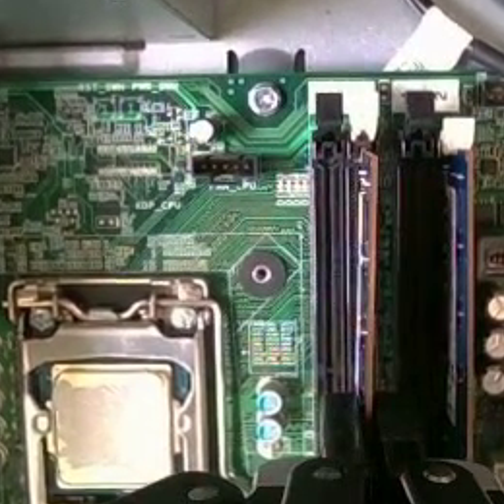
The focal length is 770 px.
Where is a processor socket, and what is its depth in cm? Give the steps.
Pixel: (119, 353)
Edge pixels: (22, 406), (221, 384)
Size in the image = sqrt((221 - 22)^2 + (406 - 384)^2) = 200 px
True size ≈ 5.0 cm
Distance = focal length * true size / size in the image = 770 * 5.0 / 200 = 19.2 cm
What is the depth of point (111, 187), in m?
0.19
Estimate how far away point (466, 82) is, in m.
0.19
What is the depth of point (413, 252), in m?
0.17
